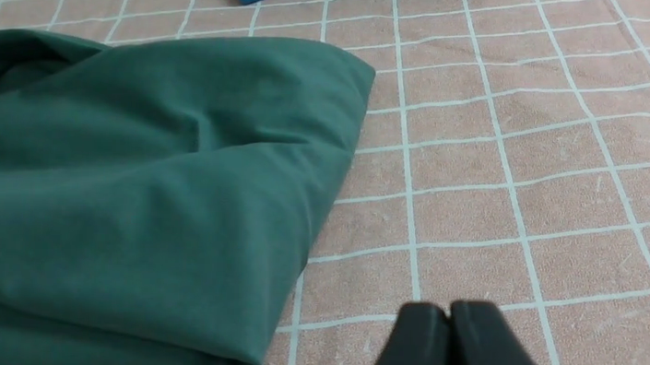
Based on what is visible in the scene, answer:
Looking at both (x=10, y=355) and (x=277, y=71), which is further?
(x=277, y=71)

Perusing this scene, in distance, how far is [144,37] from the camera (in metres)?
0.577

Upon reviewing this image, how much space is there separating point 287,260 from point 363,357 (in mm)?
48

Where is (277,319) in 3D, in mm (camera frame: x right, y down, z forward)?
(-17, 50, 313)

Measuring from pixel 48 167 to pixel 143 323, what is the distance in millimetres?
139

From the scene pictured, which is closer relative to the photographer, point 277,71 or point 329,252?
point 329,252

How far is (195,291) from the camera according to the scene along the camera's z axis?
300 mm

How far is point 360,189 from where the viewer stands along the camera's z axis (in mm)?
399

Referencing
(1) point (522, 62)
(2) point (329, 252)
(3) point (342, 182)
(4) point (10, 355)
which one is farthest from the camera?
(1) point (522, 62)

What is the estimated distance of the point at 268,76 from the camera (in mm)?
407

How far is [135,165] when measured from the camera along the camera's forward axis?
0.396 m

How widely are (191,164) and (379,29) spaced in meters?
0.235

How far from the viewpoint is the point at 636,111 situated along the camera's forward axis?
0.421 metres

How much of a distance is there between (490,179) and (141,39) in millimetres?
288

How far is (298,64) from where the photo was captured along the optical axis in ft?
1.356

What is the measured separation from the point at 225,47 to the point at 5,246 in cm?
15.0

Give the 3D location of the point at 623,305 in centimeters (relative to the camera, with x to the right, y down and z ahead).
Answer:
(11.5, 4.8, 31.5)

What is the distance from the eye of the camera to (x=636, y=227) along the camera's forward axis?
13.78 inches

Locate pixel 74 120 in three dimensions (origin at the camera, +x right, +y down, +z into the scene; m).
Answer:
(-0.119, -0.030, 0.416)

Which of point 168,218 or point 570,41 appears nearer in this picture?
point 168,218

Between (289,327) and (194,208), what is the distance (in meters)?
0.060

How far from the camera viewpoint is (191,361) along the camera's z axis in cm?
29.9

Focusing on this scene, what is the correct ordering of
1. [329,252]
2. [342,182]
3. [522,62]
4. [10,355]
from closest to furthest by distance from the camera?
[10,355]
[329,252]
[342,182]
[522,62]
